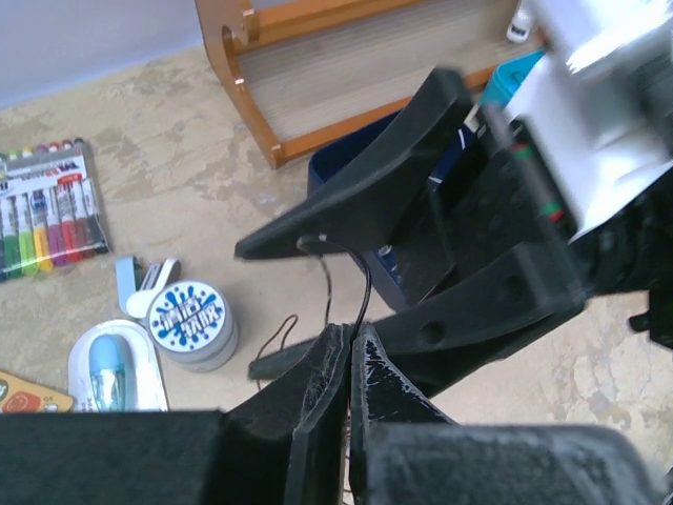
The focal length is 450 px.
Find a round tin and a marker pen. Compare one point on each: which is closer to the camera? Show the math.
Round tin: pixel (190, 323), depth: about 36.0 cm
Marker pen: pixel (36, 199), depth: about 44.0 cm
Depths: 36.0 < 44.0
Answer: round tin
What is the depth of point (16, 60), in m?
0.470
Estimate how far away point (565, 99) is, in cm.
14.2
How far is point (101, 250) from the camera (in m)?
0.434
